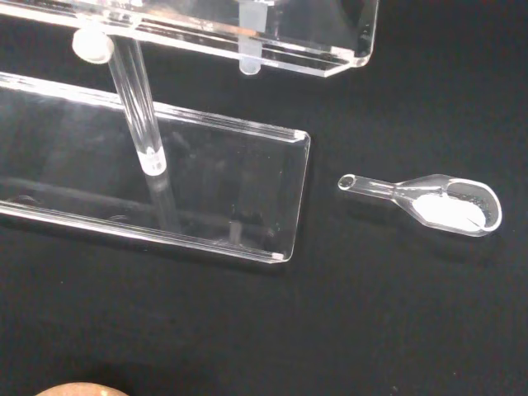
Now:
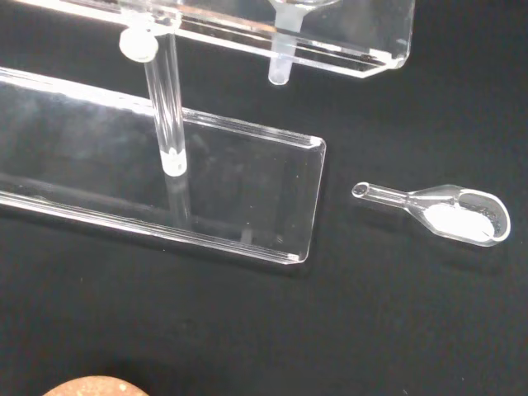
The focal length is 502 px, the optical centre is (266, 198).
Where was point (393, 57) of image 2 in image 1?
[356, 54]
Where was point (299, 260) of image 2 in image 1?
[284, 259]
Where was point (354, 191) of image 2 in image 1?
[340, 184]
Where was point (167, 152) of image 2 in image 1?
[143, 151]
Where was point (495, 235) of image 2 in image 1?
[486, 225]
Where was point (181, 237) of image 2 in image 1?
[162, 238]
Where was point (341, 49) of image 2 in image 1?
[301, 48]
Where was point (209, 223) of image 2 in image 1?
[192, 222]
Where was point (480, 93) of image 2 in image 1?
[470, 76]
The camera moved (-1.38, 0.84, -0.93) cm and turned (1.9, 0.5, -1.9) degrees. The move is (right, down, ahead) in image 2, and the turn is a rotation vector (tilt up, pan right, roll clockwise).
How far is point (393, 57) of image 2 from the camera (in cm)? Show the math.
Same point in image 1: (356, 54)
Lens distortion: small
Without the rotation = (356, 54) rotated by (-1.9, -0.5, 1.9) degrees = (355, 75)
Parallax in x = 355 - 393 = -38 px
Pixels from centre = 355 - 266 = 89 px
Depth = (focal length * move right - pixels from centre * move ahead) / parallax = (502 * (-1.38) - 89 * (-0.93)) / (-38) = (-692.76 - (-82.77)) / (-38) = -609.99 / (-38) = 16.1 cm
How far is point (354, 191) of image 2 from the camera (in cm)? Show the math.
Same point in image 1: (340, 184)
Lens distortion: small
Without the rotation = (340, 184) rotated by (-1.9, -0.5, 1.9) degrees = (336, 203)
Parallax in x = 336 - 354 = -18 px
Pixels from centre = 336 - 266 = 70 px
Depth = (focal length * move right - pixels from centre * move ahead) / parallax = (502 * (-1.38) - 70 * (-0.93)) / (-18) = (-692.76 - (-65.1)) / (-18) = -627.66 / (-18) = 34.9 cm
